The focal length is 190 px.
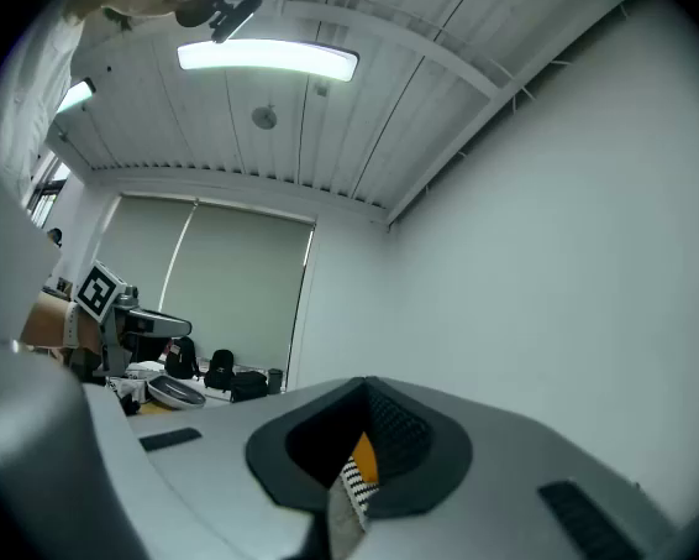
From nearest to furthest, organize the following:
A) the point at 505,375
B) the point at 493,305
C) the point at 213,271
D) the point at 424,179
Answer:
the point at 505,375
the point at 493,305
the point at 424,179
the point at 213,271

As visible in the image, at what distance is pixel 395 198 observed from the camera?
221.4cm

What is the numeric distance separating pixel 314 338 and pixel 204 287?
56.42 inches

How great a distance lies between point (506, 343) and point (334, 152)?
82.87 inches

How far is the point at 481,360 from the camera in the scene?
33.30 inches

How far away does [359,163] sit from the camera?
1811 mm

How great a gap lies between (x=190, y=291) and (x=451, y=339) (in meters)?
2.680

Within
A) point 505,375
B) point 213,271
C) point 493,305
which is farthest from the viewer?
point 213,271

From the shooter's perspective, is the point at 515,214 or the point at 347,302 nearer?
the point at 515,214

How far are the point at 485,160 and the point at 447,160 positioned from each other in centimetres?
37.4

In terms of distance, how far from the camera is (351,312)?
6.799ft

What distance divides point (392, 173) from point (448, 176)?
2.089ft

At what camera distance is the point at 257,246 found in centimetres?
218.7

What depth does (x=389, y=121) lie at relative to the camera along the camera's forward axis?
128.6 cm

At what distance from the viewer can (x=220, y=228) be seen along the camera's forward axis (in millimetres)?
2126

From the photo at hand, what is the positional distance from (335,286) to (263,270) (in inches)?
34.72

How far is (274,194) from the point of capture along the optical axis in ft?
7.069

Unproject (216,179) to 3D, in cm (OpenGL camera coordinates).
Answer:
(-171.8, 129.2, -200.3)

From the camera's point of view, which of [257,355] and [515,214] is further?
[257,355]

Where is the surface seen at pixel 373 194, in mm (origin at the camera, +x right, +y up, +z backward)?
(295, 1089, -2258)

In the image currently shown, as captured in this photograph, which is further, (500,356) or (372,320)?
(372,320)

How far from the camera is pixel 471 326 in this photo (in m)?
0.976

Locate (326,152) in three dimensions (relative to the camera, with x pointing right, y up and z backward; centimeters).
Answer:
(-24.7, 129.4, -170.7)
